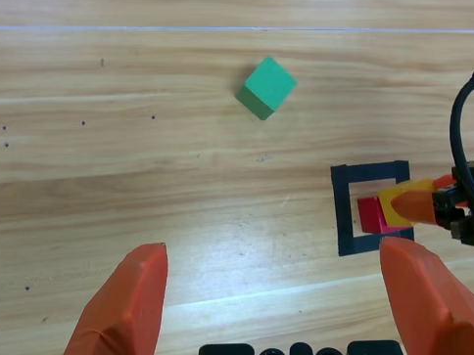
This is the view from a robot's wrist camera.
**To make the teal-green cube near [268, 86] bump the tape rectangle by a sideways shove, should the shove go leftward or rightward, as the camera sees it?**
Rightward.

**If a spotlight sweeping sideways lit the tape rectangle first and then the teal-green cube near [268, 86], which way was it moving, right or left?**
Left.

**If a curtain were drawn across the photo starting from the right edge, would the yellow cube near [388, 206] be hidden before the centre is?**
Yes.

